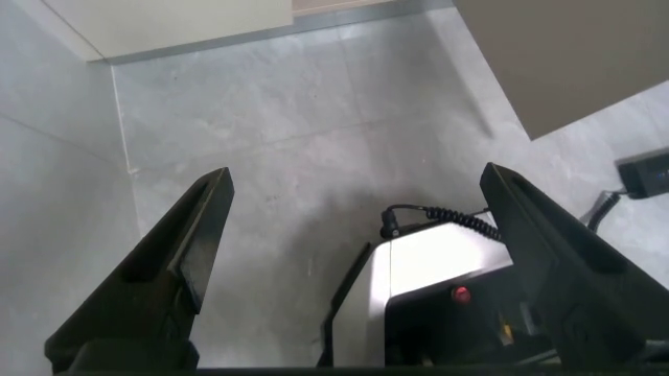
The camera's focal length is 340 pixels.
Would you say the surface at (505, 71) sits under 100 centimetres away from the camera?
yep

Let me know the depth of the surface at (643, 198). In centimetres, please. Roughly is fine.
around 87 centimetres

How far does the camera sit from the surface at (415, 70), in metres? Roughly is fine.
around 0.86 metres

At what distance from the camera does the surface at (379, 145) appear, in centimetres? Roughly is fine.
around 82 centimetres

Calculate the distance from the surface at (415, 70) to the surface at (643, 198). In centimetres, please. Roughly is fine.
around 67 centimetres

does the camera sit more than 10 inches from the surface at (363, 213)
yep

